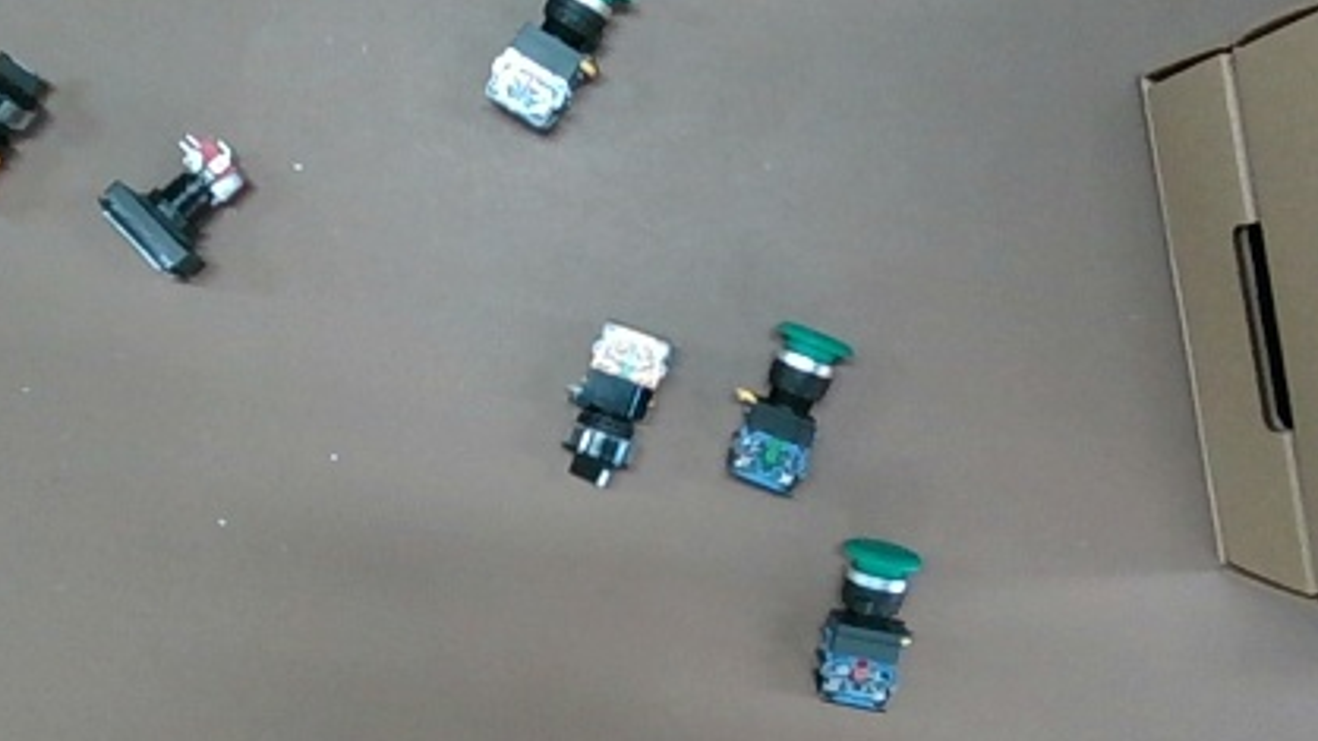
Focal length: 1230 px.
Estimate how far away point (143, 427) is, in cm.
61.7
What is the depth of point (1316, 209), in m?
0.451
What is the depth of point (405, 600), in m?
0.617
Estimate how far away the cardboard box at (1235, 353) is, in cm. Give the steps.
Actual size ≈ 23.1 cm
Endpoints: (1187, 65), (1273, 581)
Apparent size = √((1273 - 1187)² + (581 - 65)²) = 523 px
Depth = focal length · actual size / apparent size = 1230 · 23.1 / 523 = 54.3 cm
